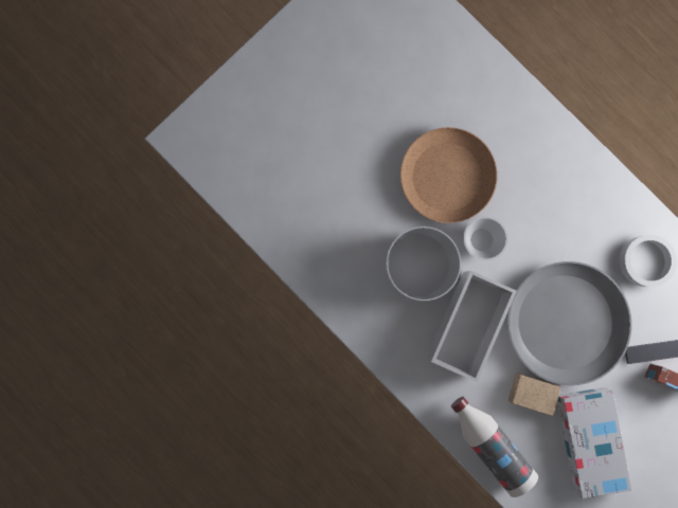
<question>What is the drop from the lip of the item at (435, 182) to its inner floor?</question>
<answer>~22 millimetres.</answer>
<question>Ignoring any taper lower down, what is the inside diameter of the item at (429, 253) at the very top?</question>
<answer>~125 millimetres.</answer>
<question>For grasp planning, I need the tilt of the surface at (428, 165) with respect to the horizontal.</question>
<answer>~0 degrees.</answer>
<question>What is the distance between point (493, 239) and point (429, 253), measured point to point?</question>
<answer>~122 millimetres.</answer>
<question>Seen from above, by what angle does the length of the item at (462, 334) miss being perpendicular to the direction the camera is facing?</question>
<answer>~66 degrees.</answer>
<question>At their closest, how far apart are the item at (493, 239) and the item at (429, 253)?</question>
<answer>~25 millimetres.</answer>
